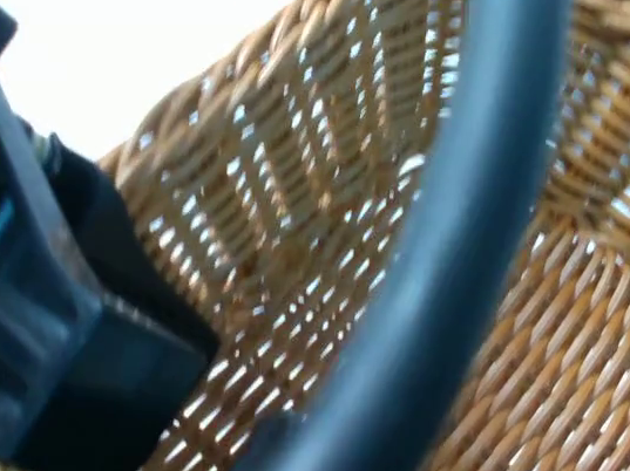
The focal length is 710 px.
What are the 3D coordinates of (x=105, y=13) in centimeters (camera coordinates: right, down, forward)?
(-13.1, -13.8, 45.9)

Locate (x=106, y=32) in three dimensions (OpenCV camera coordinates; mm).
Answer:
(-128, -124, 451)

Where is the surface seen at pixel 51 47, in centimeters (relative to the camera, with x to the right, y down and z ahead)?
(-15.7, -11.2, 44.0)

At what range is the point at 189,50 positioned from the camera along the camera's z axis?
448 mm

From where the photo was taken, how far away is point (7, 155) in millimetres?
100

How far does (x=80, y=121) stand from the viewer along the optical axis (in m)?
0.411

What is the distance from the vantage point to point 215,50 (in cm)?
44.9

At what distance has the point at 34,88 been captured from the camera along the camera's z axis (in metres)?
0.422

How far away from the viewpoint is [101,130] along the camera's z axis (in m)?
0.408

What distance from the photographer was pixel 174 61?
443mm

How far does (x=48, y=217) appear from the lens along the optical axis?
0.096 meters

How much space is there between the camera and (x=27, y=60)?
1.421 feet
